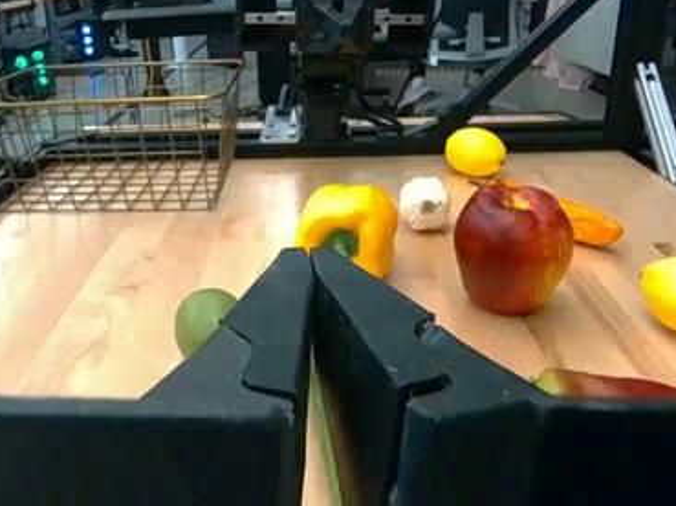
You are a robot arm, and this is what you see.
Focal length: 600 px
> Distance from the jaw tips to the yellow pepper near (350, 211) along the approach axis? A rough figure will do.
Approximately 30 cm.
> Relative to where the hand is now, is the yellow pepper near (350, 211) left or right?
Right.
> Is the red apple near (513, 228) to the gripper's left or to its right?
Right.
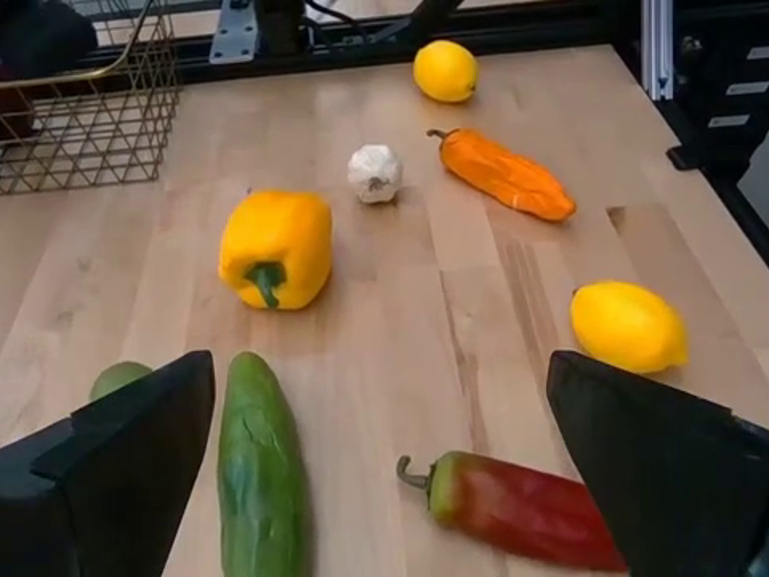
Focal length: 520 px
> Distance from the jaw tips to the long red pepper near (518, 507) along the approach axis? A rough figure will do.
Approximately 11 cm.
> Relative to where the hand is now, is the long red pepper near (518, 507) left or right?
Right.
> Is the cucumber near (261, 473) to the gripper's left or to its right?
Left.
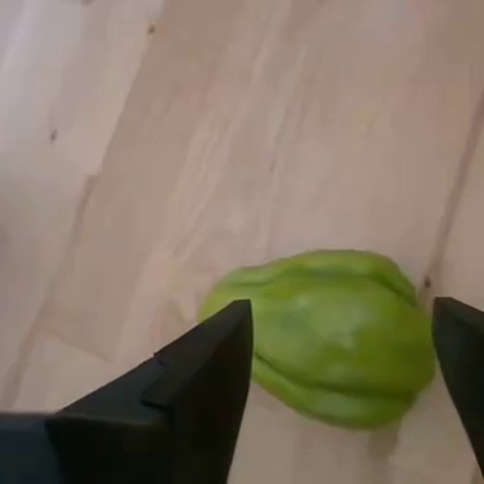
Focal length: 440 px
> Distance from the jaw tips to the green squash along the approach axis? A rough figure will do.
Approximately 4 cm.
